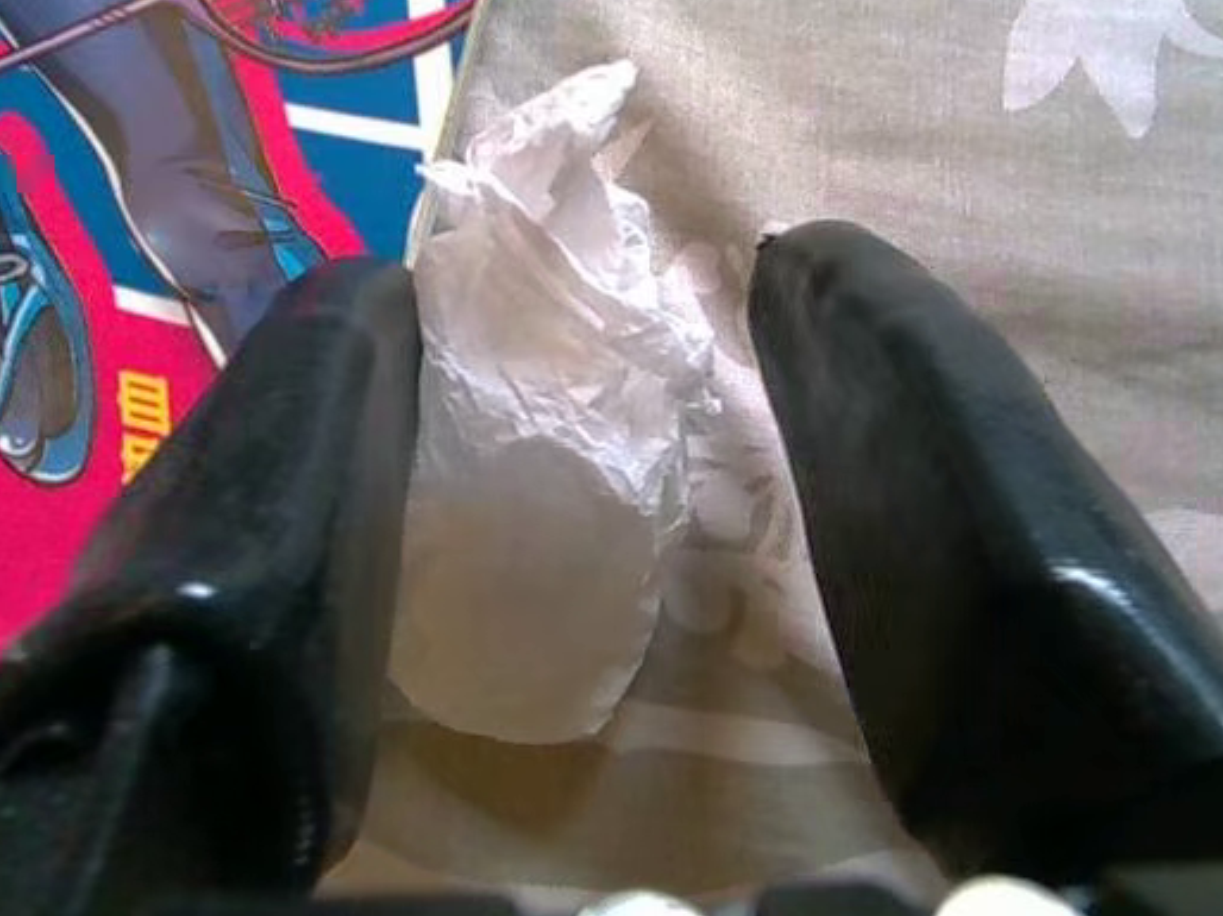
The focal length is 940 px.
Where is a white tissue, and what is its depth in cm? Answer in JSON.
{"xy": [565, 381], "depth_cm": 9.5}
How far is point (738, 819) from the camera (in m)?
0.109
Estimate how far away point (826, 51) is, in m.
0.120
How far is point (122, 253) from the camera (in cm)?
11.5
